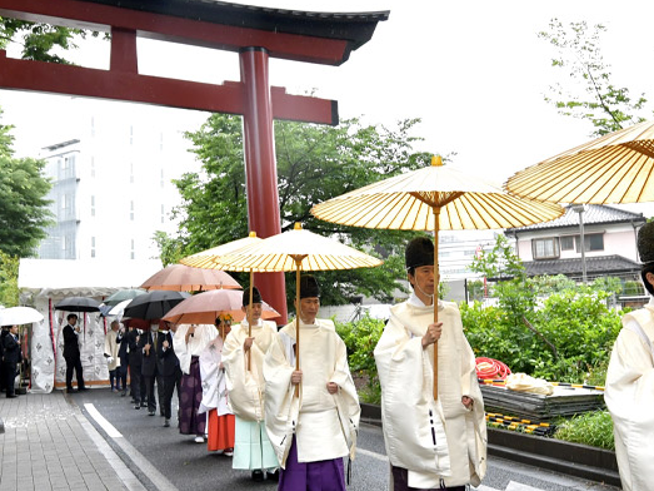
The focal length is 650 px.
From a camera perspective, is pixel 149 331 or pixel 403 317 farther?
pixel 149 331

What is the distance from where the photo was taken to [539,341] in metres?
10.7

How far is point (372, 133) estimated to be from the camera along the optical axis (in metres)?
19.9

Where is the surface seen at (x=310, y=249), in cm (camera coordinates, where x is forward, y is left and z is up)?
(572, 14, -4)

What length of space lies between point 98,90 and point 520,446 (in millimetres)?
8867

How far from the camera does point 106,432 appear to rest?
10777mm

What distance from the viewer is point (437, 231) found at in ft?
14.0

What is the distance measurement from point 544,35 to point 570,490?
355 inches

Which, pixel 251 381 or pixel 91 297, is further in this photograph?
pixel 91 297

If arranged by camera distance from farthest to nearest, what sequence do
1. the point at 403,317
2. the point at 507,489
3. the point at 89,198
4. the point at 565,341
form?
1. the point at 89,198
2. the point at 565,341
3. the point at 507,489
4. the point at 403,317

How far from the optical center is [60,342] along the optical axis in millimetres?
19141

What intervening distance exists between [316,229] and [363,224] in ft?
48.1

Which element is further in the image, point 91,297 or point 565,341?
point 91,297

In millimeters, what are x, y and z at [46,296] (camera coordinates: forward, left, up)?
(18816, 8187, -1480)

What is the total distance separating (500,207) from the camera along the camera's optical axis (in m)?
4.69

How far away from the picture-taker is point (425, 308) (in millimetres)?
4434

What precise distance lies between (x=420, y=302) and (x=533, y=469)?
3.76 meters

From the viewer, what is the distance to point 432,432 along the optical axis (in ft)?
13.6

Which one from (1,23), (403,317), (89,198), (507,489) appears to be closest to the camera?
(403,317)

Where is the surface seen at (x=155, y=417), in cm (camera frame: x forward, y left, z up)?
(1275, 338, -339)

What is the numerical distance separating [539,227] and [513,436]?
32281mm

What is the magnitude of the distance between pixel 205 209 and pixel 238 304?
37.8 feet

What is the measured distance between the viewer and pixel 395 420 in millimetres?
4259
